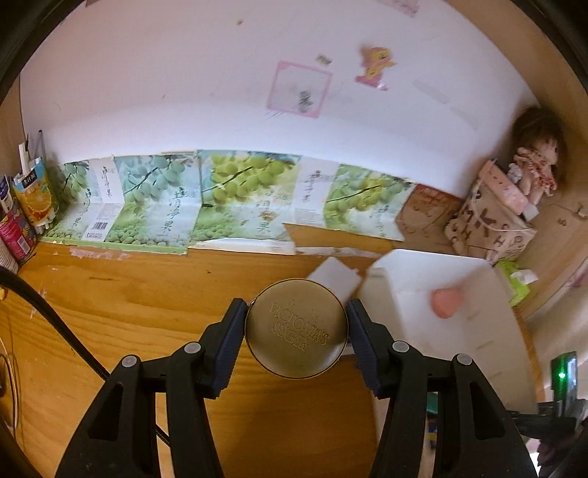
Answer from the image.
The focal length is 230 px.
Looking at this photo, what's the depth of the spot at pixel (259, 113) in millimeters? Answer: about 265 millimetres
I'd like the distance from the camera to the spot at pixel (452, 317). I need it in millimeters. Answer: about 296 millimetres
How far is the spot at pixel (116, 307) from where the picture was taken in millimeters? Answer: about 209 millimetres
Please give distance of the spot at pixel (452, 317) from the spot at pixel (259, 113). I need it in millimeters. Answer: about 431 millimetres
